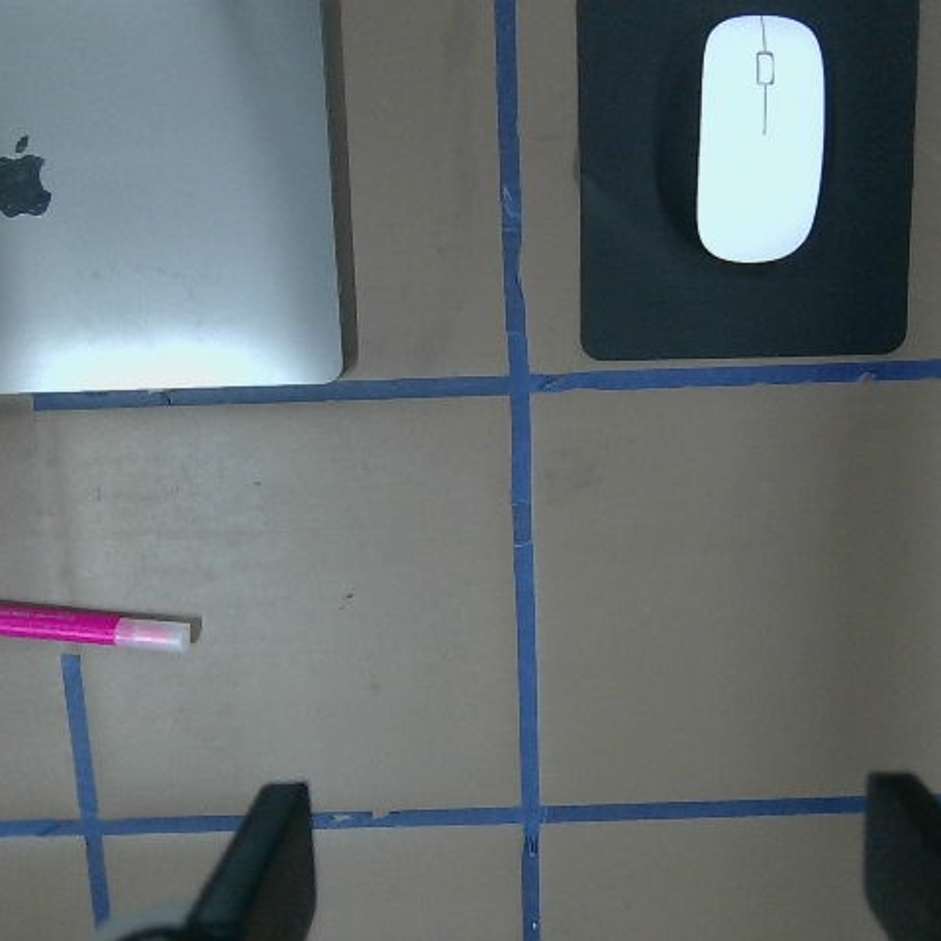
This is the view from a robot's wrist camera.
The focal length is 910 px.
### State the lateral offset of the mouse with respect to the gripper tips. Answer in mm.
101 to the right

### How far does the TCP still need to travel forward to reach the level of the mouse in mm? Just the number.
287

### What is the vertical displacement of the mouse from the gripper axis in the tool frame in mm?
198 up

